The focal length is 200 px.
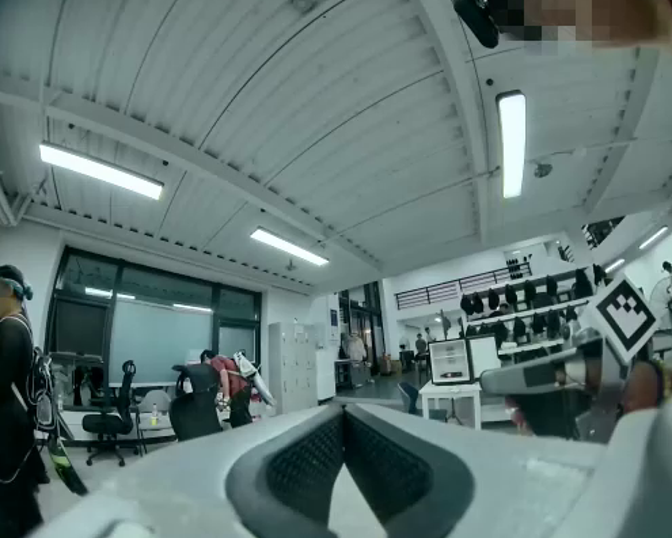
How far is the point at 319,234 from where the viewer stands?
8.641ft

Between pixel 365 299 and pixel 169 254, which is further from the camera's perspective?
pixel 365 299

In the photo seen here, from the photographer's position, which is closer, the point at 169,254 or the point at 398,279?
the point at 169,254

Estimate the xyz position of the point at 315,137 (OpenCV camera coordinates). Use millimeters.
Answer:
(-169, -1117, 1623)

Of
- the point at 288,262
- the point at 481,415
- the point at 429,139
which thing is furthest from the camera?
the point at 288,262

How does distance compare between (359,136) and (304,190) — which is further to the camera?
(304,190)

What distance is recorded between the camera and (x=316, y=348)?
4.05 meters

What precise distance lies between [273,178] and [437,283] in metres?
5.24

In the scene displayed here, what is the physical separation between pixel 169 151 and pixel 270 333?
3.16 metres

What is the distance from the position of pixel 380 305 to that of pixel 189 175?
5.32 meters

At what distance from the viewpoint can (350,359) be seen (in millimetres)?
4887

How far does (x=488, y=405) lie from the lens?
1954 mm

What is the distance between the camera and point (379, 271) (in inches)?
151.58

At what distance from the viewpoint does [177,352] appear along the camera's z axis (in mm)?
2576

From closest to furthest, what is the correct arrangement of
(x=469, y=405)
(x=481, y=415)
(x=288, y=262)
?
(x=481, y=415) → (x=469, y=405) → (x=288, y=262)

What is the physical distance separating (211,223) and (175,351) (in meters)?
2.07

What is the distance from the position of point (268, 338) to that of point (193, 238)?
217.9cm

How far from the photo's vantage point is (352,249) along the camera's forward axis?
3.20 m

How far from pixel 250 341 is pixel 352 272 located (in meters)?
2.50

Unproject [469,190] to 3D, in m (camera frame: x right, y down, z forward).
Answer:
(1.584, -0.986, 2.193)

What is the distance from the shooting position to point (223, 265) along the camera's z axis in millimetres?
3305

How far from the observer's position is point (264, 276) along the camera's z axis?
3.94 meters

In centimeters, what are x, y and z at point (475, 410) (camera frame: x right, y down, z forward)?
(126.8, 122.3, 133.8)
